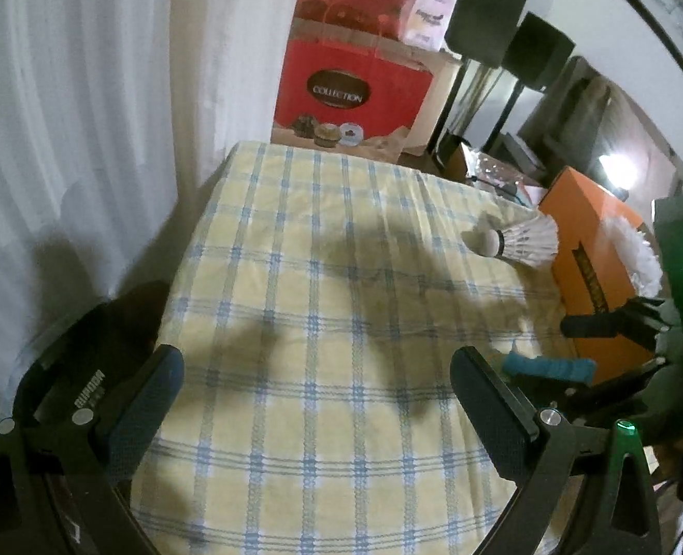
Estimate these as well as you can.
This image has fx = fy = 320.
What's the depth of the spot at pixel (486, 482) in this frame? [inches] 6.4
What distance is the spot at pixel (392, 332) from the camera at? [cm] 21.6
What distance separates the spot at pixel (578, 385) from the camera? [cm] 13.2
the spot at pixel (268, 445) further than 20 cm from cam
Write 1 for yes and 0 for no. 0
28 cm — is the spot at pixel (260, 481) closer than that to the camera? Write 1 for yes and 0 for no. 1
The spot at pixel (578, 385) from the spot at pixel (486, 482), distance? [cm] 8.7
